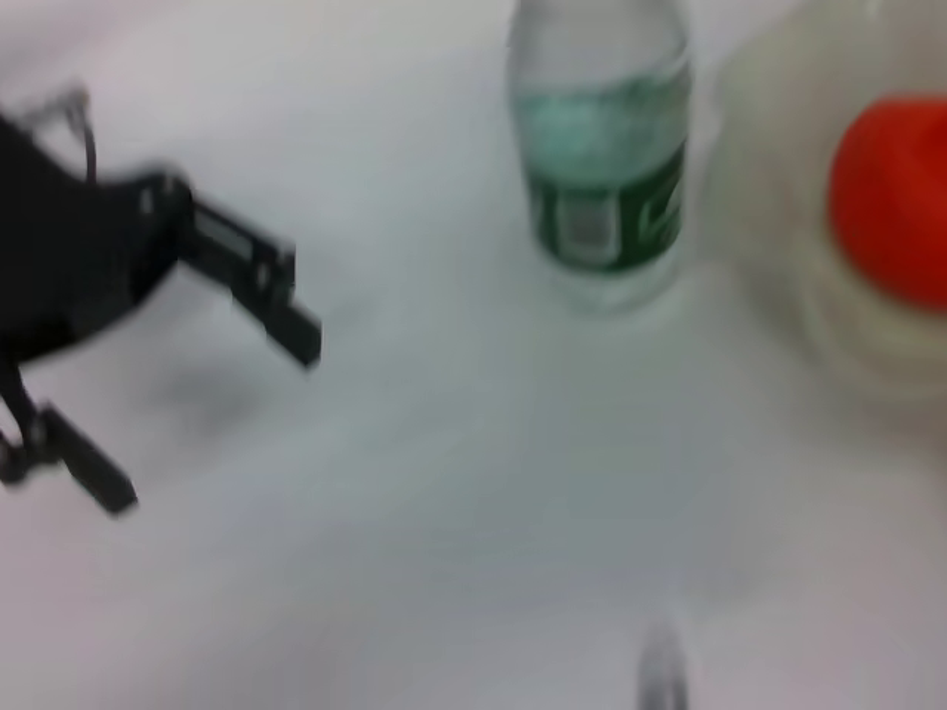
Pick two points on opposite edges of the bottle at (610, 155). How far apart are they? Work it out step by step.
Actual size ≈ 5.4 cm
Edges: (521, 155), (684, 155)
Apparent size = 684 - 521 = 163 px
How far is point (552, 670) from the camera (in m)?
0.291
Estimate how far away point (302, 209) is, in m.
0.414
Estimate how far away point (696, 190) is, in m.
0.389
